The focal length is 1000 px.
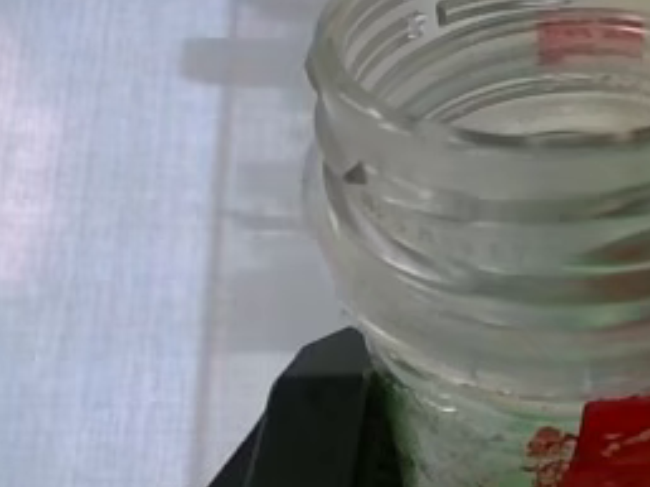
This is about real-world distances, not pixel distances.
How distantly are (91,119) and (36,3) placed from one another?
0.365ft

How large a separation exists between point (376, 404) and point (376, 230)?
0.70 inches

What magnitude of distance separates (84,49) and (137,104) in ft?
0.214

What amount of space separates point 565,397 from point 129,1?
34.85 inches

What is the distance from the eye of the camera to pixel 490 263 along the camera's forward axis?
2.36 inches

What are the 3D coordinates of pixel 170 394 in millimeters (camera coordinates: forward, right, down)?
(827, -121, 121)

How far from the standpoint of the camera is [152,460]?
806 millimetres

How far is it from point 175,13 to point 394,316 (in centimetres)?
86.9

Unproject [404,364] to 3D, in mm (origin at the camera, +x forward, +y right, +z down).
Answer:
(69, 5, 8)

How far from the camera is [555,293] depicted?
5.9 cm

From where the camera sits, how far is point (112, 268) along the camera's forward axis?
0.851 meters

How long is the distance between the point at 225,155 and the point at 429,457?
2.668 feet

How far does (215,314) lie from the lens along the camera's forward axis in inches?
33.41

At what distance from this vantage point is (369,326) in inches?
2.74

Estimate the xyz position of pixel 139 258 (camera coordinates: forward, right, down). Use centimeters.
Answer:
(85.5, -14.9, 1.2)

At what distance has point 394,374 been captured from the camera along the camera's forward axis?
7.1 cm

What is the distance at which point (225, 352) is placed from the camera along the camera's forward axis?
84.1 cm

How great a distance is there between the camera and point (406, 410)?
0.237 ft
